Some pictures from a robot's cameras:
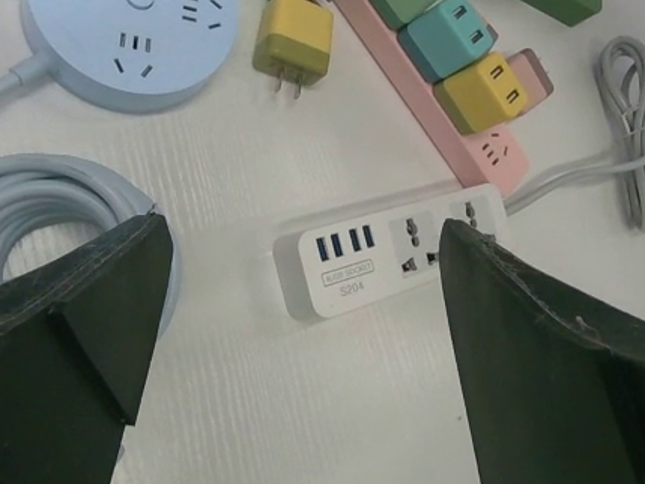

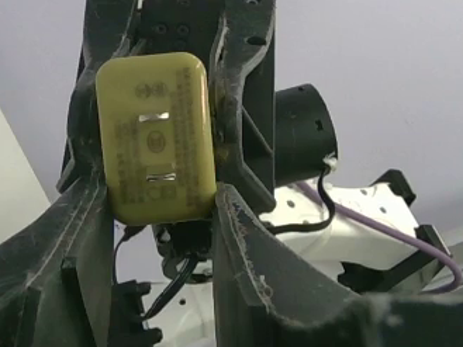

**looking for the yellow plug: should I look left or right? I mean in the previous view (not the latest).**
Right

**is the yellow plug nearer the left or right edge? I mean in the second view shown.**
Left

